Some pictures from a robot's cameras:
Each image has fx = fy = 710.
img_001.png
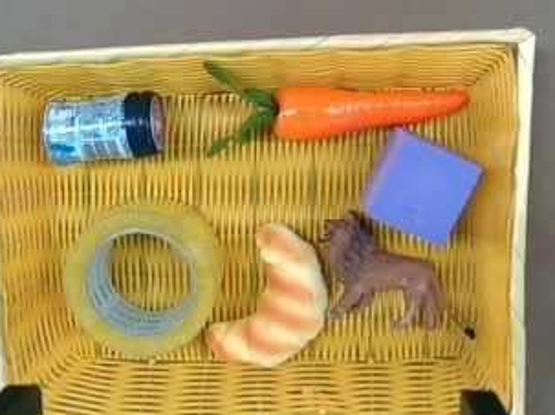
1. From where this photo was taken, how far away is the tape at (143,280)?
About 581 millimetres.
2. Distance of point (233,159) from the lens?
About 551 millimetres.
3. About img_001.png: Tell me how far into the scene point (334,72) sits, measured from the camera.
About 498 millimetres.
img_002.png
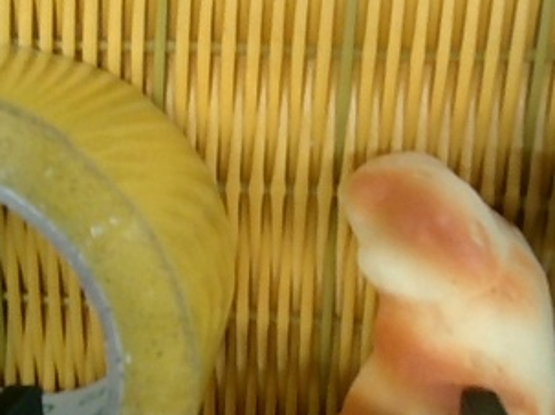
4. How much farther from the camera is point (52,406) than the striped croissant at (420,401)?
About 38 millimetres.
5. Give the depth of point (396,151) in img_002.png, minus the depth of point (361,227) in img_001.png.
-369 millimetres.
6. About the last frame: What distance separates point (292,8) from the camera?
About 163 millimetres.
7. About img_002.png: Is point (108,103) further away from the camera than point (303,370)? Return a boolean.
False
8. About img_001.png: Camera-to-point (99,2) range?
About 540 millimetres.
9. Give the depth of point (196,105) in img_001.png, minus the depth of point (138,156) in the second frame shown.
400 millimetres.
